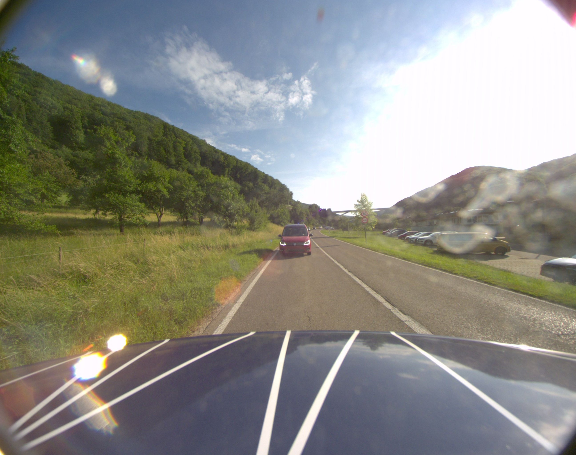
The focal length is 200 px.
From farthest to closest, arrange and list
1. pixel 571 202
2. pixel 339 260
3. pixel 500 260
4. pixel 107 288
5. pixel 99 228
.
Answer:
1. pixel 571 202
2. pixel 99 228
3. pixel 500 260
4. pixel 339 260
5. pixel 107 288

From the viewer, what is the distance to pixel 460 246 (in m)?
17.5

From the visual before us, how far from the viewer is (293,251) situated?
10.6 m

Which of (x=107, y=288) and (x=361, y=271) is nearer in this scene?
(x=107, y=288)

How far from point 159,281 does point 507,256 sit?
23.9 m

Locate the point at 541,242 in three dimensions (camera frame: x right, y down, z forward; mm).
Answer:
(27794, 1389, 22329)

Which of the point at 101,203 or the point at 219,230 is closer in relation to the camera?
the point at 101,203

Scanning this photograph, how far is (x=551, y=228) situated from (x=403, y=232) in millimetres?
25610

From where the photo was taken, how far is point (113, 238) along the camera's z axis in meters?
14.7

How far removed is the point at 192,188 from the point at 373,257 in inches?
818

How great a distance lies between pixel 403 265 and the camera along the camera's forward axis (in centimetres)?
846

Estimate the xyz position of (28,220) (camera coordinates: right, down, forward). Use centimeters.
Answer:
(-1333, -46, 1035)

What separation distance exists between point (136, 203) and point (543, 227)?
137ft

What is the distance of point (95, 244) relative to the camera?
1216 centimetres

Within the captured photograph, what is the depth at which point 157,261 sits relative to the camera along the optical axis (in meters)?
8.90

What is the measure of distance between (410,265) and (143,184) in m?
23.3

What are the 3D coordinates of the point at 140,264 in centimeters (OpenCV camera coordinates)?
(-622, 144, 844)

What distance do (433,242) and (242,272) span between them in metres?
26.9

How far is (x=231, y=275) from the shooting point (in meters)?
6.56

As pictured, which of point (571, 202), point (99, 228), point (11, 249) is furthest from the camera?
point (571, 202)

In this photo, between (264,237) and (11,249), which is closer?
(11,249)

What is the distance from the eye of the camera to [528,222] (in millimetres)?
23910

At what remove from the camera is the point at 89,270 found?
6.38 metres
